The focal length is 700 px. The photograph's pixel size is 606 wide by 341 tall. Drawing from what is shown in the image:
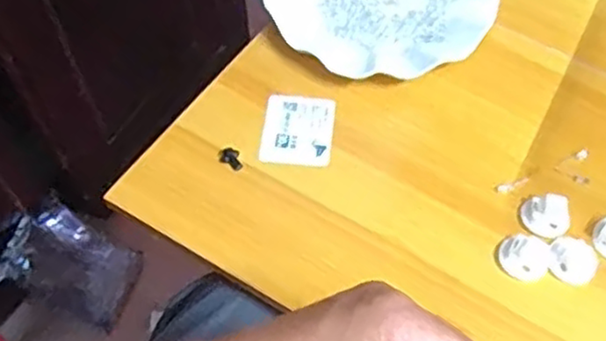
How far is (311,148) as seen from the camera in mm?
509

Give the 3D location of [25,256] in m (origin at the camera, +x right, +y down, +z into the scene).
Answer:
(-0.324, 0.102, 0.854)

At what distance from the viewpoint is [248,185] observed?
19.30 inches

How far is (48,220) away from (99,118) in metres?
0.138

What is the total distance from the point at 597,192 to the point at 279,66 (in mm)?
252

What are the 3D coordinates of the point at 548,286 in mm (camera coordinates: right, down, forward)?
(162, 76, 444)

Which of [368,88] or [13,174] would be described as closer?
[368,88]

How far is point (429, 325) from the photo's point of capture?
11.05 inches

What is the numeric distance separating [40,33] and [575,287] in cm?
57.8

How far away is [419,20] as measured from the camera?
0.560 m

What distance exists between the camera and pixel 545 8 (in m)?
0.580

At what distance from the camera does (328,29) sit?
552 millimetres

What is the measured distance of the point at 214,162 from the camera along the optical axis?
19.55 inches

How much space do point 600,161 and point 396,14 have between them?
19.9cm

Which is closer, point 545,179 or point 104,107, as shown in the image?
point 545,179

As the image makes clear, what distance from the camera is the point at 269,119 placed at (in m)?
0.519

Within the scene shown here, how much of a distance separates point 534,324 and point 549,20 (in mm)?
269

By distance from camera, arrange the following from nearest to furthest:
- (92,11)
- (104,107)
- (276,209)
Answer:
(276,209)
(92,11)
(104,107)

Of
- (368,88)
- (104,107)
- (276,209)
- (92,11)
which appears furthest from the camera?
(104,107)

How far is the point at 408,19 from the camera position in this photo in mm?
562

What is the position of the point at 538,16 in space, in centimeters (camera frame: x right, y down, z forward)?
(19.9, -13.0, 57.4)

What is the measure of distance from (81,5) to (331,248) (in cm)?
44.7

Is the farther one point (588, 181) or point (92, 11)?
point (92, 11)
